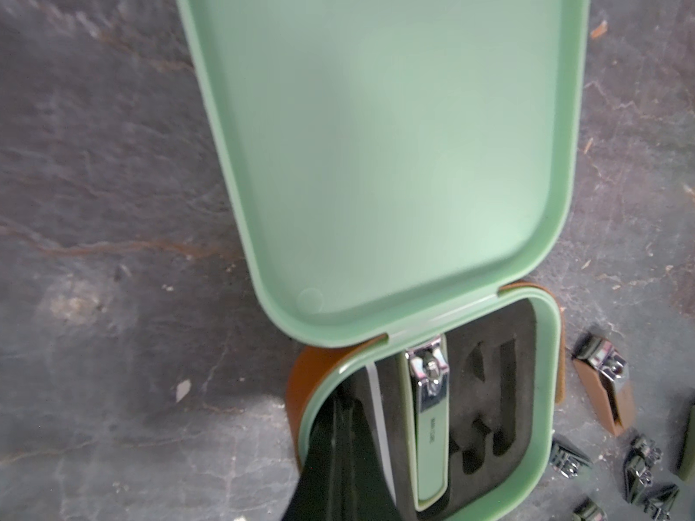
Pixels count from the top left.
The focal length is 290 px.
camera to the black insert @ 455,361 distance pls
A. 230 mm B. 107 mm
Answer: B
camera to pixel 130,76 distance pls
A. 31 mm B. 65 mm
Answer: B
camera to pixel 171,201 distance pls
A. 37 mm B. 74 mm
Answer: B
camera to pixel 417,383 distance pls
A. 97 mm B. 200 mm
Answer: A
